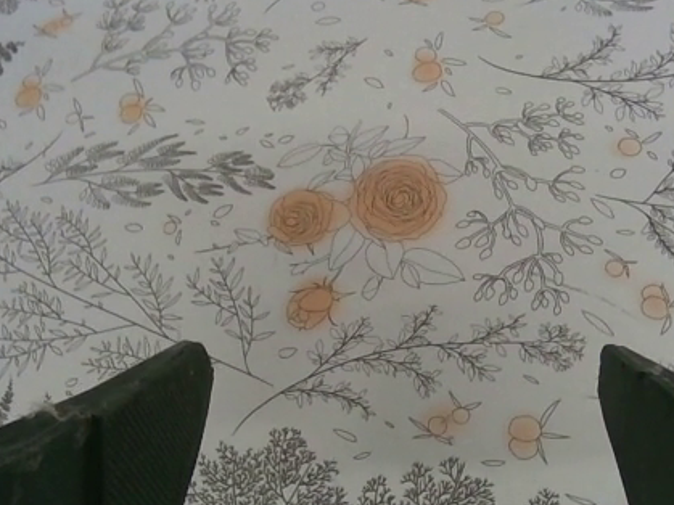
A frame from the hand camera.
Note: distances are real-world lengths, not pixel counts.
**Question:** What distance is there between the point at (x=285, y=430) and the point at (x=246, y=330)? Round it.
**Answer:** 4 cm.

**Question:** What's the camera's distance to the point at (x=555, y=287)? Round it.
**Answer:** 23 cm.

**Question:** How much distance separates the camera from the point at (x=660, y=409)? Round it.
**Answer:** 11 cm.

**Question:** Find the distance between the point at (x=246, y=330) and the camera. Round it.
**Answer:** 25 cm.

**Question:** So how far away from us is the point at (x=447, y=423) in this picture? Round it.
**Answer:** 22 cm.

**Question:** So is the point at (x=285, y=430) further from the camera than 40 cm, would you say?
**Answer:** Nope.

